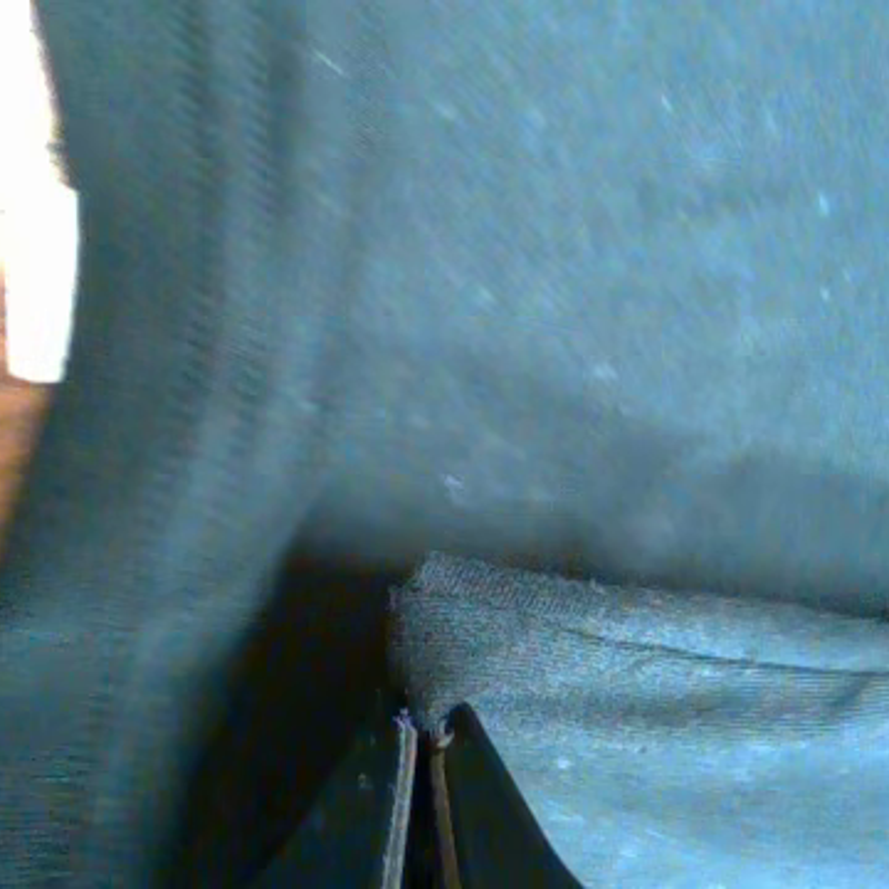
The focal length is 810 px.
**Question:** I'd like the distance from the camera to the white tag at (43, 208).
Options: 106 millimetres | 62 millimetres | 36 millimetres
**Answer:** 106 millimetres

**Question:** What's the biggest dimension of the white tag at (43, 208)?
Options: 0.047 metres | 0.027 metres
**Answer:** 0.027 metres

